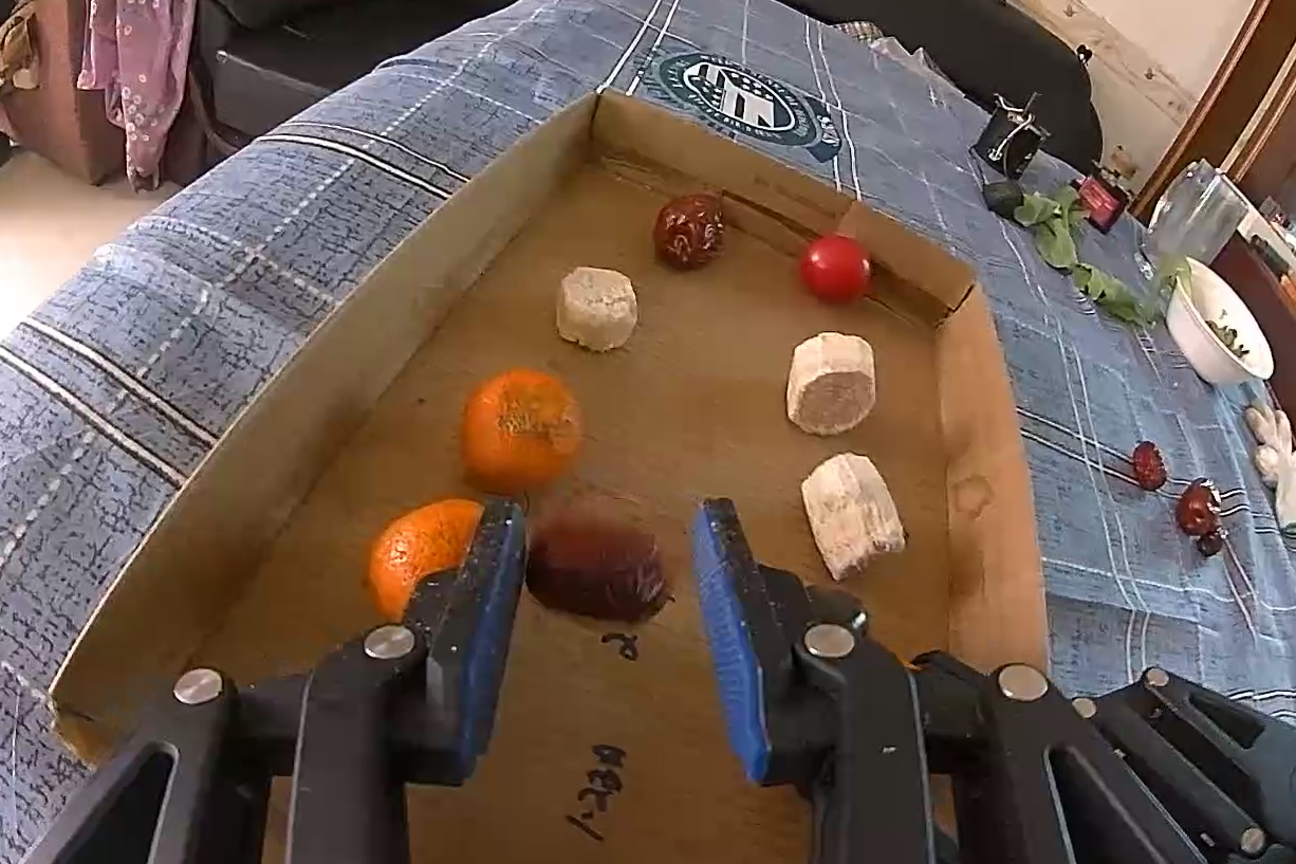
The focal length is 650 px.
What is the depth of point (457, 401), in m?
0.18
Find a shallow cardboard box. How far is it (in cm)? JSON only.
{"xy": [975, 398], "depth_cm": 23.8}
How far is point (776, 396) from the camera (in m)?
0.23
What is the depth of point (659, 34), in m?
0.46
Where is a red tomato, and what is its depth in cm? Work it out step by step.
Position in the image: (833, 269)
Opposite edges: (835, 234), (835, 304)
Span in the image = 304 - 234 = 70 px
Real span ~ 3.1 cm
Depth = focal length * real span / span in the image = 650 * 3.1 / 70 = 28.8 cm
